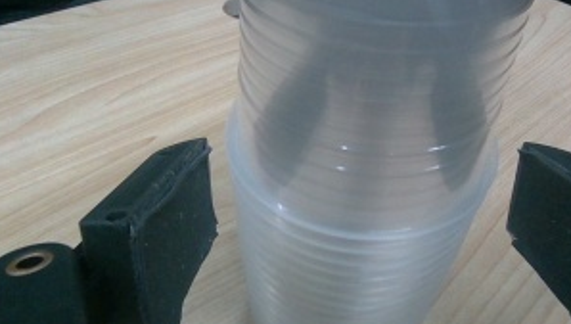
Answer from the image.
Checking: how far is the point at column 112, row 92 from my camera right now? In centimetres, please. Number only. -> 27.6
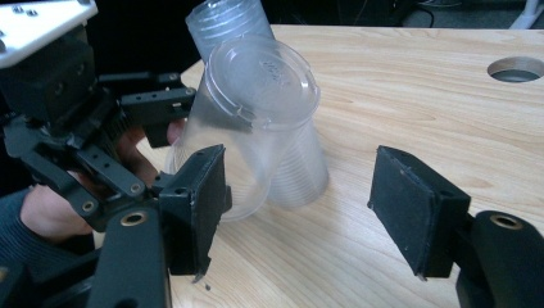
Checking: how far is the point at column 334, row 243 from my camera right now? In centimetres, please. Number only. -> 23.7
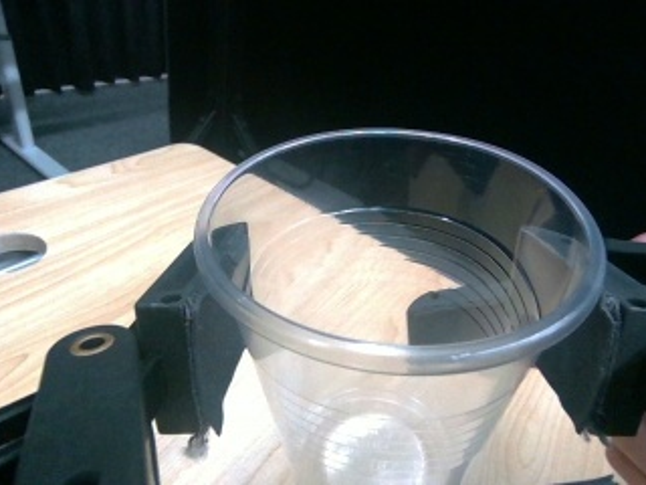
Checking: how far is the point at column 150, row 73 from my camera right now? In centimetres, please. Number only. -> 233.6
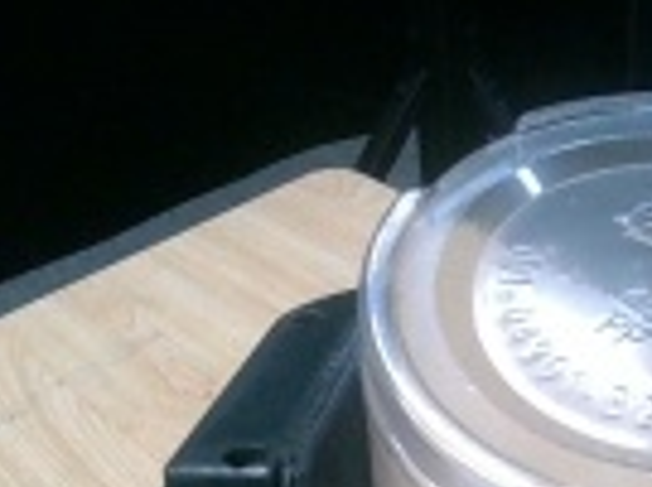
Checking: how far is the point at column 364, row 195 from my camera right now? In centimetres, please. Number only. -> 69.5
